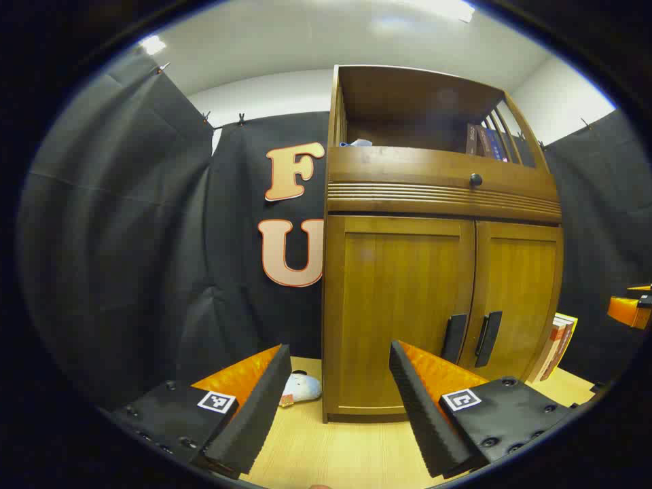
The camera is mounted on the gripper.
How big is the depth gap between the spot at (270, 308) and the spot at (380, 326)? Measure in cm. Tell me briefly.
=> 33 cm, approximately.
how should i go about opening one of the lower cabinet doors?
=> grip its dark handle and pull the door gently outward, keeping clear of its swing.
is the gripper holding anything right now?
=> no, its jaws are open and there's nothing between them.
So how far is the round knob at (475, 180) from the spot at (390, 298)? Measure in cm. Tell me briefly.
=> 17 cm
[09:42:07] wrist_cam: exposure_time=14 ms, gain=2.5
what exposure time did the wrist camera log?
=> the log gives an exposure time of 14 ms.
Give the depth of the spot at (315, 139) relative to the camera. Measure in cm. Tell me briefly.
=> The spot at (315, 139) sits about 56 cm away.
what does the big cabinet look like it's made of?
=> it looks like it's made of brown wood.
So how far away from us is the round knob at (475, 180) in this picture? Measure in cm. Tell me briefly.
=> Its depth is about 19 cm.
